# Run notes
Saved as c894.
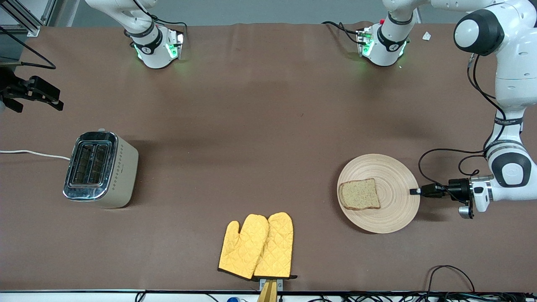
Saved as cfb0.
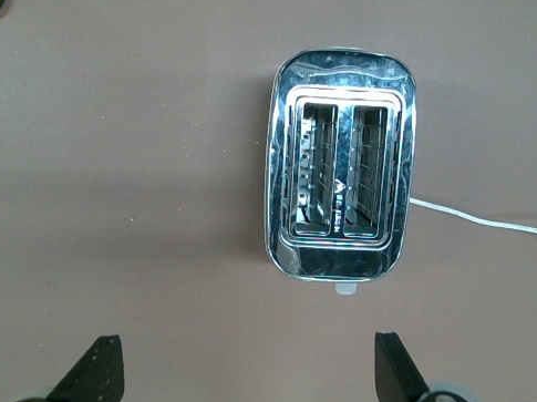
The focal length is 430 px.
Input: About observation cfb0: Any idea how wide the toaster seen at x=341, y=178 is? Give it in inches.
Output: 6.1 inches
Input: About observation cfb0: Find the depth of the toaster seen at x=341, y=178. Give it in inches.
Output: 17.8 inches
